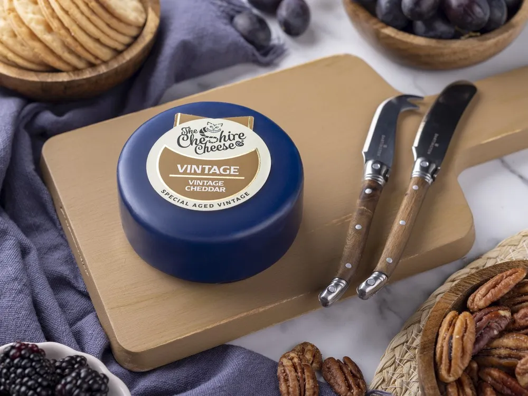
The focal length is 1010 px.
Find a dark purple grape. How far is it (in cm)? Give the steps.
Position in the image: (434, 28)
Edge pixels: (412, 26), (454, 29)
Size in the image = sqrt((454 - 412)**2 + (29 - 26)**2) = 42 px
Real size ~ 2.2 cm
Depth = focal length * real size / size in the image = 1010 * 2.2 / 42 = 52.9 cm
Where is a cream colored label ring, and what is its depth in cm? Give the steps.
Position in the image: (208, 165)
Edge pixels: (147, 169), (271, 160)
Size in the image = sqrt((271 - 147)**2 + (169 - 160)**2) = 124 px
Real size ~ 5.6 cm
Depth = focal length * real size / size in the image = 1010 * 5.6 / 124 = 45.6 cm
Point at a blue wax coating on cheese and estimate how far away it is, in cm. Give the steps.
Position in the image: (218, 228)
Edge pixels: (120, 205), (301, 209)
Size in the image = sqrt((301 - 120)**2 + (209 - 205)**2) = 181 px
Real size ~ 8.1 cm
Depth = focal length * real size / size in the image = 1010 * 8.1 / 181 = 45.2 cm
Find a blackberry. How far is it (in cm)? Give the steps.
Position in the image: (68, 365)
Edge pixels: (55, 369), (85, 359)
Size in the image = sqrt((85 - 55)**2 + (369 - 359)**2) = 32 px
Real size ~ 1.3 cm
Depth = focal length * real size / size in the image = 1010 * 1.3 / 32 = 41.0 cm
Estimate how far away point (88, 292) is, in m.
0.478
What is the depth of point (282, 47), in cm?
58.2
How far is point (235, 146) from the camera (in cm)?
46.1
